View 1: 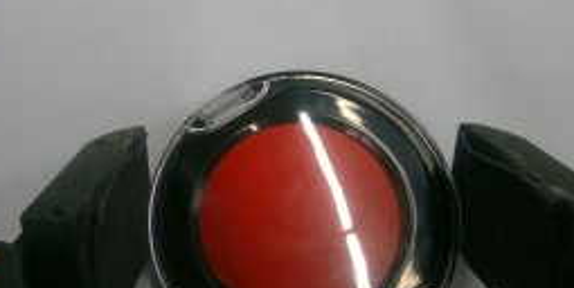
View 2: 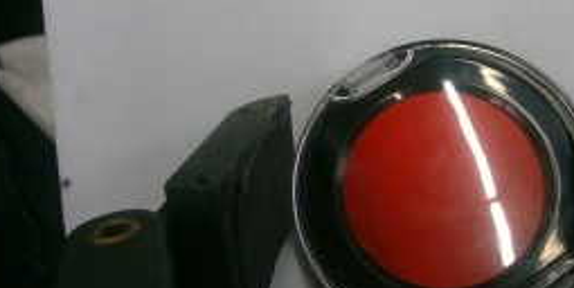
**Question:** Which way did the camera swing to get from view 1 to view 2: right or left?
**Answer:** Left.

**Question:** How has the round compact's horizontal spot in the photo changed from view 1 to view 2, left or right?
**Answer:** Right.

